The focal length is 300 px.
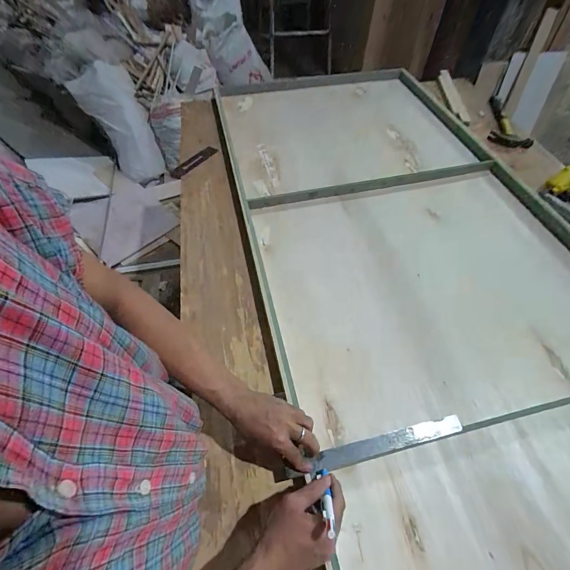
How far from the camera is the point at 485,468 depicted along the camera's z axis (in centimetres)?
51.9

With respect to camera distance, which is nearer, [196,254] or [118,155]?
[196,254]

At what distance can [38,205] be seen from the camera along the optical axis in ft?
0.836

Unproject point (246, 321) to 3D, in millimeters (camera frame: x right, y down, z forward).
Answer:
(-85, 82, 676)

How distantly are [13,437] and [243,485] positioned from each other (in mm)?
439

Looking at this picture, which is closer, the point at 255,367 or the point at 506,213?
the point at 255,367

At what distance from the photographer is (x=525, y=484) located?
503 mm

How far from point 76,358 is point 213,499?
42.6 centimetres

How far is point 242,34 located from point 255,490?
2678 mm

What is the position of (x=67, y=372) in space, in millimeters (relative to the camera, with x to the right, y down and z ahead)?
(-133, 53, 185)

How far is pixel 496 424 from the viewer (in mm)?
548

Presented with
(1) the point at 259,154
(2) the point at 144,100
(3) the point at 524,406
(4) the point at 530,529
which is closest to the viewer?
(4) the point at 530,529

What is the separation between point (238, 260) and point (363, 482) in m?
0.525

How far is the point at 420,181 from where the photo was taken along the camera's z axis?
0.899m

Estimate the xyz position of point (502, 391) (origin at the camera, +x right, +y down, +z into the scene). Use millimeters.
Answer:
(401, 195, 559)

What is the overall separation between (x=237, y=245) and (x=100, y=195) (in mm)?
1932

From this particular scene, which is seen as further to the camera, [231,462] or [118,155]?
[118,155]

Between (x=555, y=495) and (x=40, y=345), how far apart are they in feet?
2.384

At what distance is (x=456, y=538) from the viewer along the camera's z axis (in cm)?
47.2

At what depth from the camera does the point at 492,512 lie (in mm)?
486

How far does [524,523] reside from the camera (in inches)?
18.70

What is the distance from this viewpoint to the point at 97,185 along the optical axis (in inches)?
87.54

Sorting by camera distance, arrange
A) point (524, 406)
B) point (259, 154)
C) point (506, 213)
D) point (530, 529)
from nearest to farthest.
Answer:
point (530, 529) < point (524, 406) < point (506, 213) < point (259, 154)
